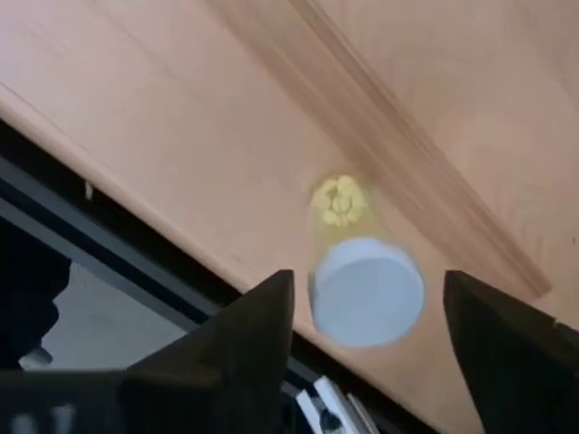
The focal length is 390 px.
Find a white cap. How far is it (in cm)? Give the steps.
Position in the image: (368, 295)
Endpoints: (311, 291), (423, 291)
Span in the image = 423 - 311 = 112 px
Actual span: about 2.5 cm
Depth = focal length * actual span / span in the image = 390 * 2.5 / 112 = 8.7 cm
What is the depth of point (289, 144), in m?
0.135
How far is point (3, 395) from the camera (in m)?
0.034
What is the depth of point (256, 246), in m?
0.151
